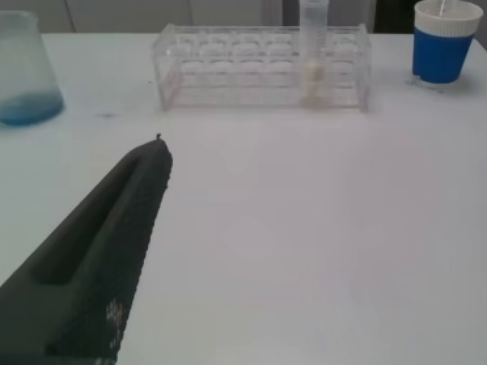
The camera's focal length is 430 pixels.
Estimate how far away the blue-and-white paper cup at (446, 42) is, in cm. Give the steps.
Actual size ~ 8.7 cm
Edge pixels: (444, 82), (449, 8)
Size in the image = sqrt((449 - 444)**2 + (82 - 8)**2) = 74 px
Distance = focal length * actual size / size in the image = 430 * 8.7 / 74 = 50.6 cm
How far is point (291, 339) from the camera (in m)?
0.268
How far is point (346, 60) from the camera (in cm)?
47.9
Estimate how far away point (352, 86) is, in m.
0.492
